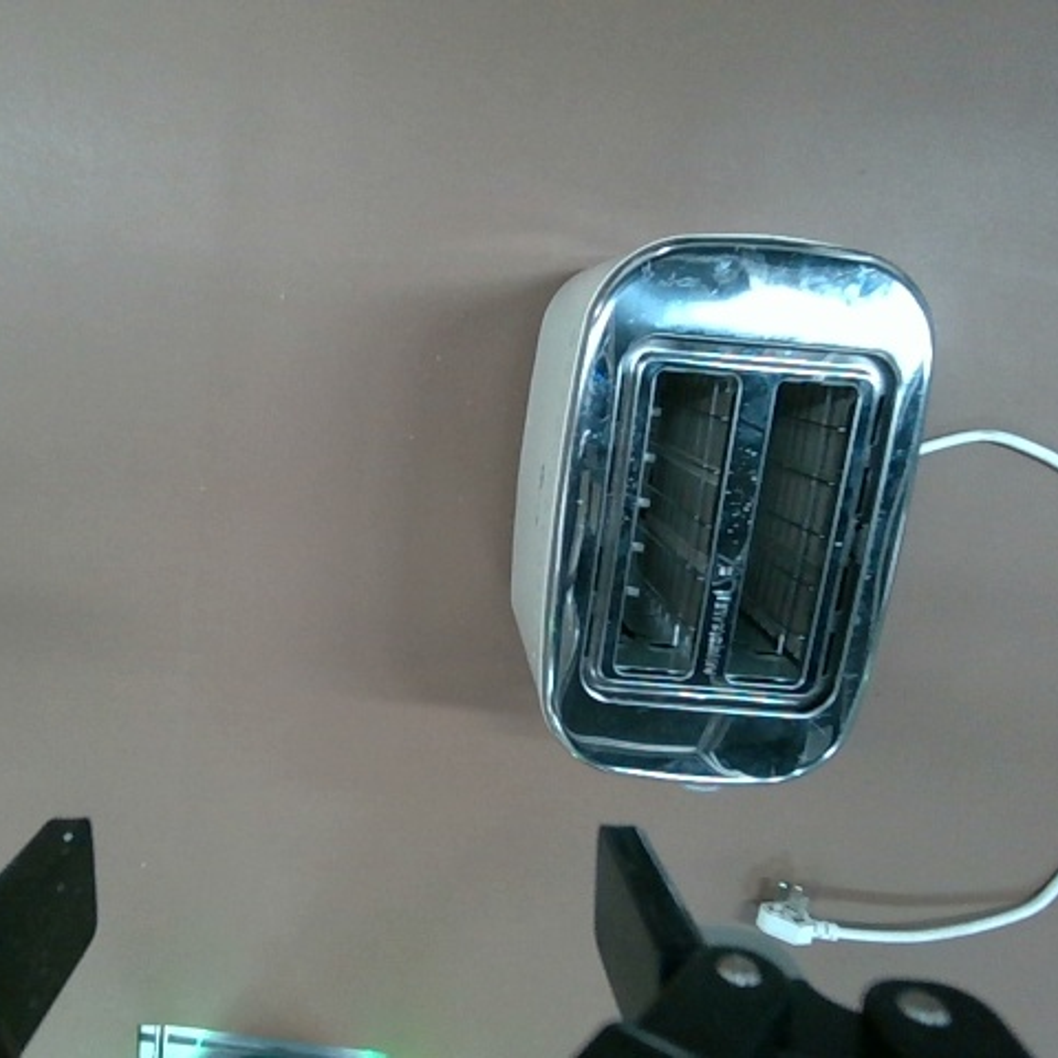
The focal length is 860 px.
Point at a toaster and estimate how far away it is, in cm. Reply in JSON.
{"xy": [724, 541], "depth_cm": 37.6}
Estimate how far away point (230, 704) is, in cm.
59.5
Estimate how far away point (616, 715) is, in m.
0.396
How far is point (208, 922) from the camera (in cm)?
63.4
